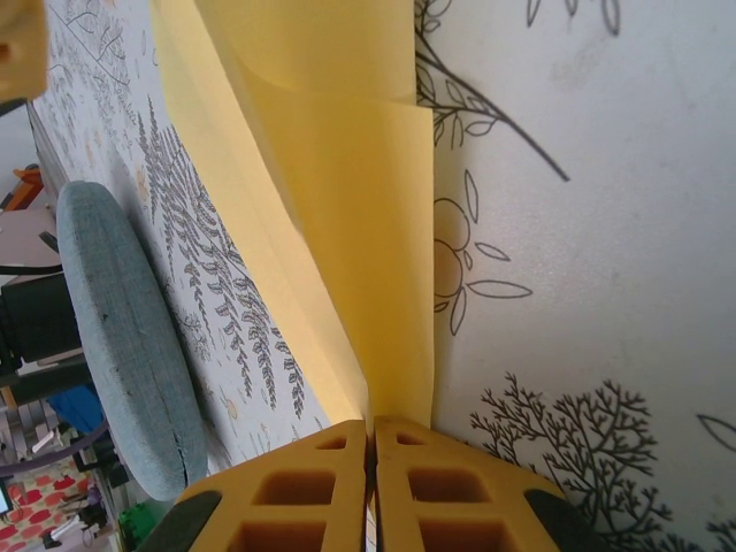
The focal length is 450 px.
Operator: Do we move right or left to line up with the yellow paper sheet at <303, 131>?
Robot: left
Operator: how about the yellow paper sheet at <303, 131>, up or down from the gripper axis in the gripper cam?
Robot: up
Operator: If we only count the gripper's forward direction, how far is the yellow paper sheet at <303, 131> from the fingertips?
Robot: 0.011 m
